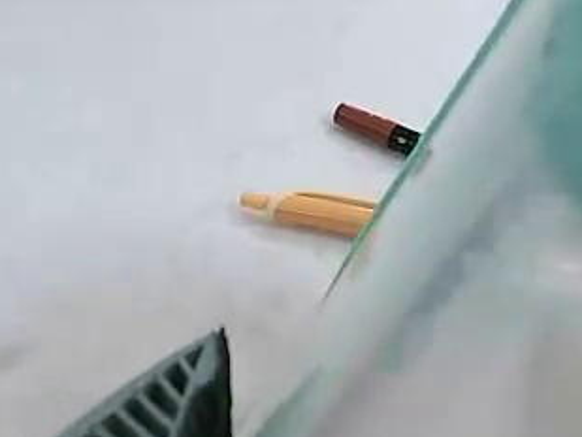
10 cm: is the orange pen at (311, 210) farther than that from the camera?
yes
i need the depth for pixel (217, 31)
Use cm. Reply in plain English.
The camera's distance to pixel (217, 31) comes out to 38.0 cm.
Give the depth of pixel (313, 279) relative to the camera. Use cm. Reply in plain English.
The camera is separated from pixel (313, 279) by 29.2 cm.
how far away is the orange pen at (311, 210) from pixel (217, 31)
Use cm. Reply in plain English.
In the real scene, pixel (217, 31) and the orange pen at (311, 210) are separated by 11.7 cm, point to point.
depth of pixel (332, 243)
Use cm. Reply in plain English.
The image puts pixel (332, 243) at a depth of 30.2 cm.
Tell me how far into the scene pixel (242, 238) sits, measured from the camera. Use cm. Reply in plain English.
The camera sees pixel (242, 238) at a depth of 30.3 cm.
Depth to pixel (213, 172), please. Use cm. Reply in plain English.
Pixel (213, 172) lies at roughly 32.4 cm from the camera.
